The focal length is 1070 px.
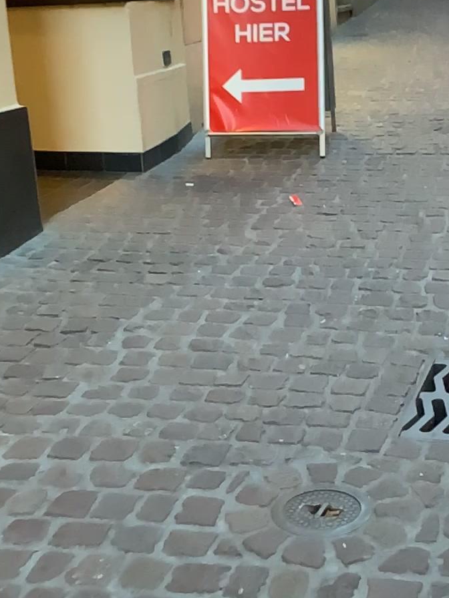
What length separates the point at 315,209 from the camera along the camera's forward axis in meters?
4.32

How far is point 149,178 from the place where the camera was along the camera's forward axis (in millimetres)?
4975

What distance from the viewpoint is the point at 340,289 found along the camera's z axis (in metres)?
3.46

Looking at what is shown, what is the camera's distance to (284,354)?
302 cm

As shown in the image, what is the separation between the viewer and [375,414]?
2662 mm

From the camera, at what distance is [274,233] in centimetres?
404

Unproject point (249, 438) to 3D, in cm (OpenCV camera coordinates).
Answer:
(6, 33, 257)

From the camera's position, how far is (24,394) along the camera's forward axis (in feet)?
9.47

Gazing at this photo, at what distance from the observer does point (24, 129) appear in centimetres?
431

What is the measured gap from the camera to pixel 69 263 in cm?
388
